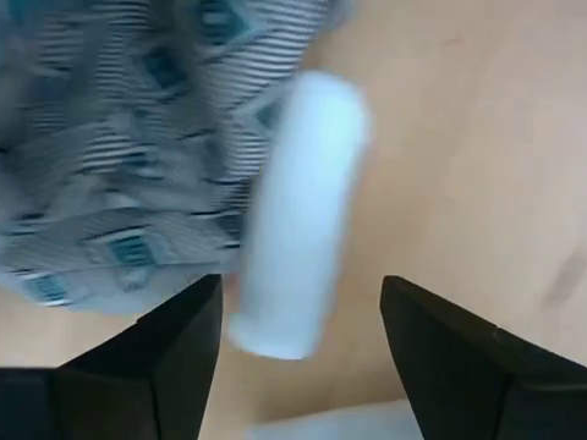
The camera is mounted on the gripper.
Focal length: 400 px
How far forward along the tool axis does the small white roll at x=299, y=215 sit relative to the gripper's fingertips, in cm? about 2.7 cm
